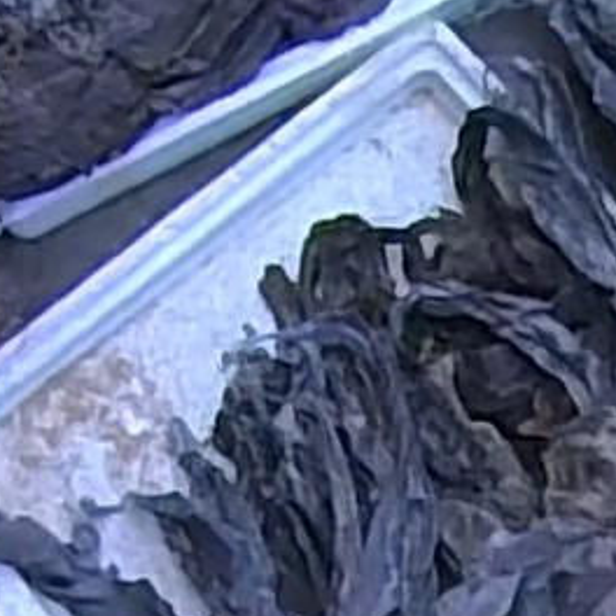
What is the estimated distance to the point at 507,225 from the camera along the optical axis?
1.214m

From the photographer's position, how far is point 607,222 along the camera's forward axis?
117.8cm

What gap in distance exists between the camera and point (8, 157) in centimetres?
117.2

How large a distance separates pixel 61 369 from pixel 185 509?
16.0cm

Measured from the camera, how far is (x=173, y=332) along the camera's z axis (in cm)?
125.1

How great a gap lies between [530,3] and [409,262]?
0.824ft

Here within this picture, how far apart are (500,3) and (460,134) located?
0.131 m

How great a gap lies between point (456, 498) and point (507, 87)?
0.356 metres

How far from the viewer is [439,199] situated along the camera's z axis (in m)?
1.277

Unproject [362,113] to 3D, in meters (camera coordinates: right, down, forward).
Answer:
(0.047, -0.168, 1.278)

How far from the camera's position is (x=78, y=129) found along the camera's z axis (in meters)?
1.191

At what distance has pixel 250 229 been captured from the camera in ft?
4.146

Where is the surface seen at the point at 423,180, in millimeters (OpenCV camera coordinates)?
(99, -110, 1280)

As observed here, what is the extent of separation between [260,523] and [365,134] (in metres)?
0.346

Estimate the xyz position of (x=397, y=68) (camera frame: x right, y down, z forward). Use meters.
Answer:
(0.078, -0.207, 1.279)

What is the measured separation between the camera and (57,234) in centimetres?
125.5

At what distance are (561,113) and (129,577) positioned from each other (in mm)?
519

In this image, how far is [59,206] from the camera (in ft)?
4.034
